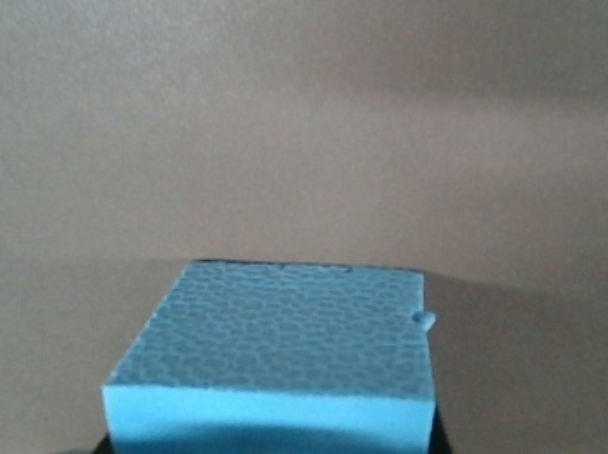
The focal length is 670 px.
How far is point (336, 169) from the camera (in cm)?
15.6
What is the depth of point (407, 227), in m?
0.16
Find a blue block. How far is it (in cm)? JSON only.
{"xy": [271, 394], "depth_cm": 11.5}
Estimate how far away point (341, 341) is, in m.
0.13
